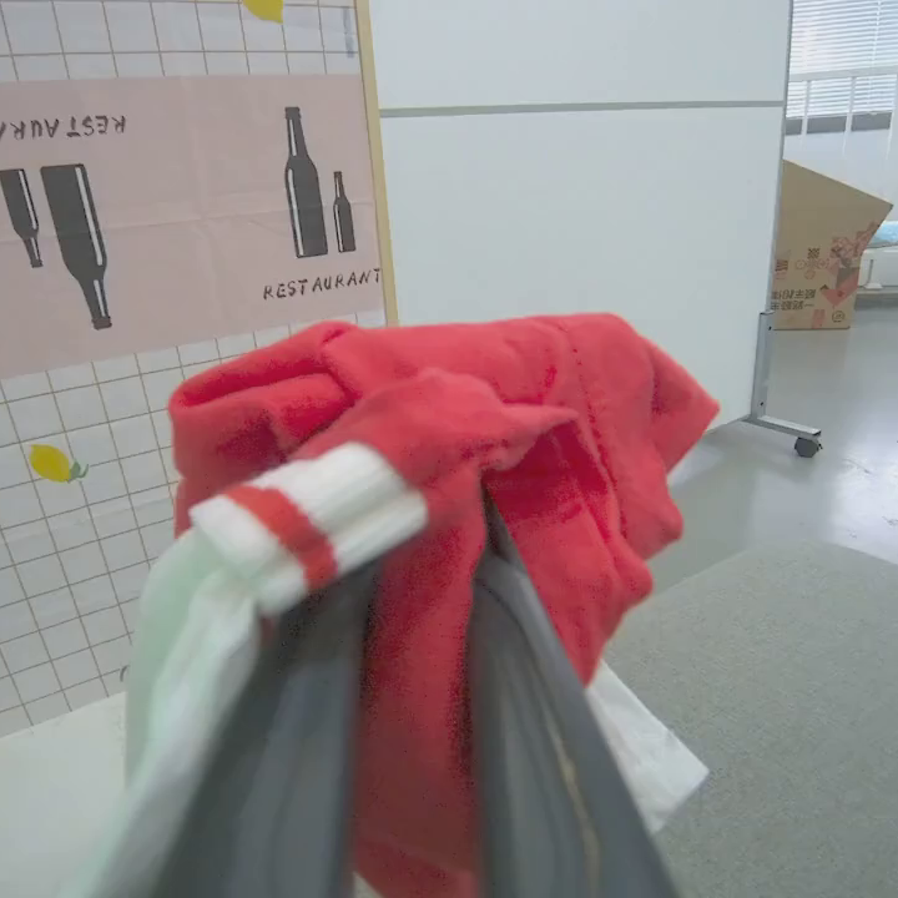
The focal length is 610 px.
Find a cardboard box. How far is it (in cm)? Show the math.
Position in the image: (828, 220)
Endpoints: (823, 327), (837, 181)
Apparent span = sqrt((837 - 823)^2 + (327 - 181)^2) = 147 px
Physical span ≈ 52.5 cm
Distance from the camera = focal length * physical span / apparent span = 610 * 52.5 / 147 = 217.9 cm
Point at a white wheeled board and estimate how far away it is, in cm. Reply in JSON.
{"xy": [584, 114], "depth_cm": 103.4}
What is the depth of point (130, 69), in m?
0.662
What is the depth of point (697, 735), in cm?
45.8
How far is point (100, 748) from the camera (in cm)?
74.8
